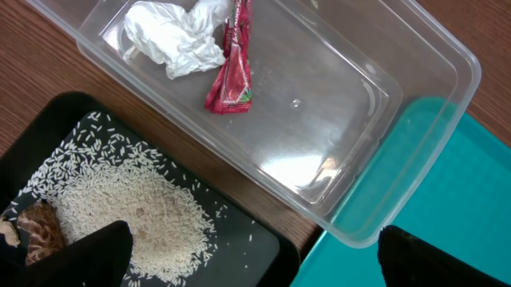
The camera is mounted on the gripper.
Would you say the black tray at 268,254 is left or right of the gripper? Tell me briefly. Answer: right
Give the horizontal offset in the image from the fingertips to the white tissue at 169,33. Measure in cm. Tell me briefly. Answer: Approximately 7.4 cm to the left.
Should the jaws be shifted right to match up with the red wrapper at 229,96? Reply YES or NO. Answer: NO
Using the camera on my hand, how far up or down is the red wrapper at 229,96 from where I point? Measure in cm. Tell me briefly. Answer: About 0.2 cm up.
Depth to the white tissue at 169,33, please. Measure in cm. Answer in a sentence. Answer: The depth is 22.1 cm.
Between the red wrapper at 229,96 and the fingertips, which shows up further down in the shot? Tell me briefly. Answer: In the shot, the fingertips appear further down.
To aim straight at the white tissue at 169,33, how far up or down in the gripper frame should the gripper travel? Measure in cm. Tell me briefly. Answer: About 6.1 cm up.
